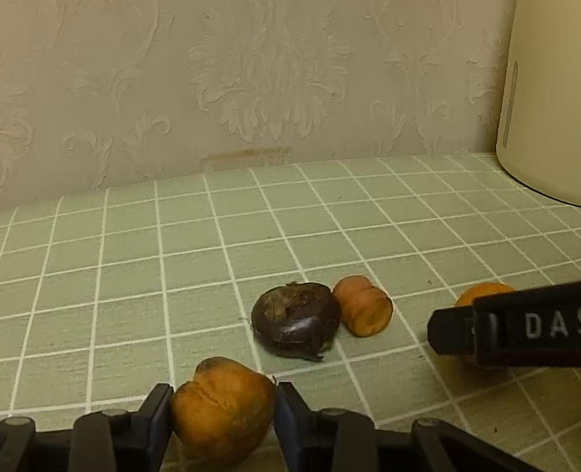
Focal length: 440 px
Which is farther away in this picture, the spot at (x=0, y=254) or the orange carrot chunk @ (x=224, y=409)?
spot at (x=0, y=254)

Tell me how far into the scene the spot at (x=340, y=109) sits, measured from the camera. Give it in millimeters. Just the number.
378

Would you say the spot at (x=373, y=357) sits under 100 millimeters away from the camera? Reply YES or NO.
NO

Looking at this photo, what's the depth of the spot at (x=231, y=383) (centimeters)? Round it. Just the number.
13

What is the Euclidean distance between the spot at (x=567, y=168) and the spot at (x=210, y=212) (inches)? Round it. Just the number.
12

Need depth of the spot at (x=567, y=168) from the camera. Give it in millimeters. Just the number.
319

